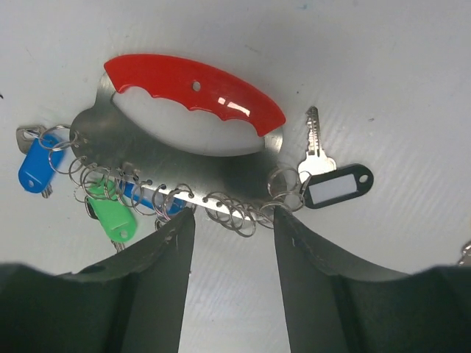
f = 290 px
Please identify whether the blue tag at (36, 169) or the red handle at (195, 84) is farther from the gripper's fingertips.
=> the blue tag
Identify which of the black tag at (338, 186) and the green tag at (116, 216) is closer to the gripper's fingertips.
=> the black tag
In the wrist camera image, does the bare silver key at (316, 147) need to be moved right or left to be at the blue tag at (36, 169)?
=> left
To get the grey metal plate at (221, 173) over to the green tag at (116, 216), would it have to go right or left in the image?
=> left
In the image, does the red handle at (195, 84) appear up or down from the grey metal plate at (221, 173)?
=> up
with the red handle at (195, 84) as reference, is the bare silver key at (316, 147) up or down in the image
=> down
After the gripper moves 10 centimeters in its pointing direction, are the fingertips short of the point level with the bare silver key at (316, 147)? Write 1 for yes and 0 for no.
=> 0
